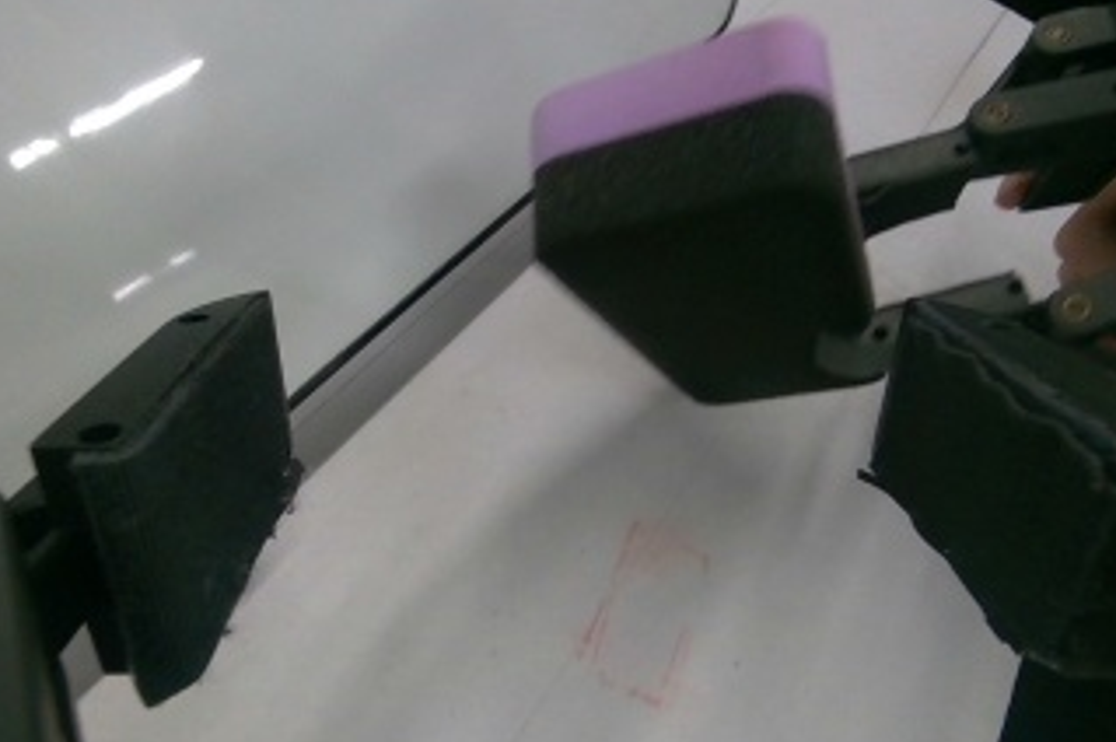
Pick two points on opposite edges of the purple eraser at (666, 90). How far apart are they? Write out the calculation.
Actual size ~ 4.7 cm
Endpoints: (534, 119), (825, 56)
Apparent size = sqrt((825 - 534)**2 + (119 - 56)**2) = 298 px
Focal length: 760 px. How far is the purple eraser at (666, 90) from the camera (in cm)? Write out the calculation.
Depth = focal length * actual size / apparent size = 760 * 4.7 / 298 = 12.0 cm
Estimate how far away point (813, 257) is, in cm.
12.8
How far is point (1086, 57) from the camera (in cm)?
16.3
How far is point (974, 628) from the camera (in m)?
0.223
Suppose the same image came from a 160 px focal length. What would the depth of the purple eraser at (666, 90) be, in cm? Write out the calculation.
Depth = focal length * actual size / apparent size = 160 * 4.7 / 298 = 2.5 cm
